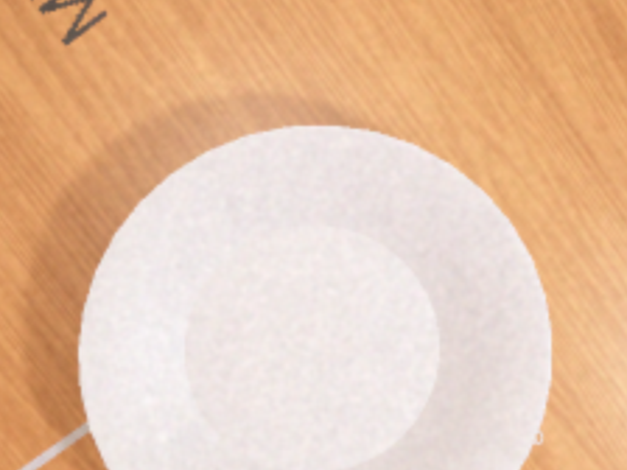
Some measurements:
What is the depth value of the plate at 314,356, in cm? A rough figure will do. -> about 41 cm
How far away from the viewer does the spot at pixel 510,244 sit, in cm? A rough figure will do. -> about 39 cm
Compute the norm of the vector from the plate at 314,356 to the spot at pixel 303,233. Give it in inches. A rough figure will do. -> about 2 in
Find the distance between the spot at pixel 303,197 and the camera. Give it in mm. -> about 393 mm
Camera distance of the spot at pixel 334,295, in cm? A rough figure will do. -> about 40 cm
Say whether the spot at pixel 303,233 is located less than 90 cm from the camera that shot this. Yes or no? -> yes
